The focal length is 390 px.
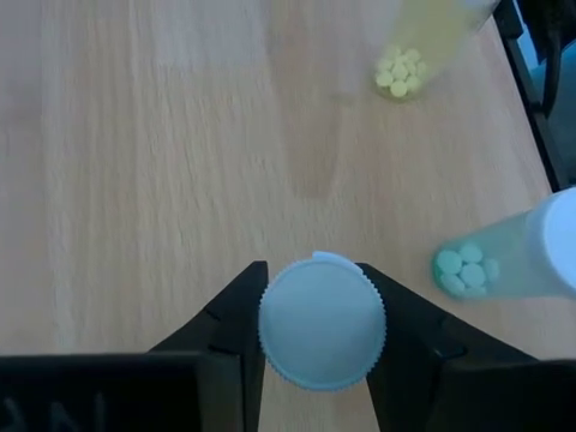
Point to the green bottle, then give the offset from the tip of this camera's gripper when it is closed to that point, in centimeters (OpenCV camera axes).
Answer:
(562, 250), offset (5.4, -1.2, -2.2)

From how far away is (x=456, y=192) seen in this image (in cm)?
15.5

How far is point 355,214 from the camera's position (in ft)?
0.493

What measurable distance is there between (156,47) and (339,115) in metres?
0.082

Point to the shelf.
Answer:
(130,156)

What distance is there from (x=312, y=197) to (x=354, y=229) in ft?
0.066

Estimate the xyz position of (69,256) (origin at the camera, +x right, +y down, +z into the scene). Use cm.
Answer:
(-8.0, 1.5, 13.8)

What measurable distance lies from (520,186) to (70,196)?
17.6cm

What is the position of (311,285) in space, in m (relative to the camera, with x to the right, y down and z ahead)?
(0.005, 0.014, 0.081)

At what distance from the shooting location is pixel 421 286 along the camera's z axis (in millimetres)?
145

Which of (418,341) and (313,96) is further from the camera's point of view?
(313,96)

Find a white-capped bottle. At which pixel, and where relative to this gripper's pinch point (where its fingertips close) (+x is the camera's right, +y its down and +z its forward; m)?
(322, 322), offset (0.000, 0.002, -0.031)

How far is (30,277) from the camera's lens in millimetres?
177

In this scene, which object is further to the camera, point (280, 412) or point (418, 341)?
point (280, 412)

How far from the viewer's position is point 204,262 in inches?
5.57

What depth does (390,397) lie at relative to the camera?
8.5cm

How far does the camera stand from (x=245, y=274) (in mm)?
98

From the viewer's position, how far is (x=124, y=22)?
163 millimetres

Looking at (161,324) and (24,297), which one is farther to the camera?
(24,297)

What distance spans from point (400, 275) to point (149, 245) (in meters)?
0.094
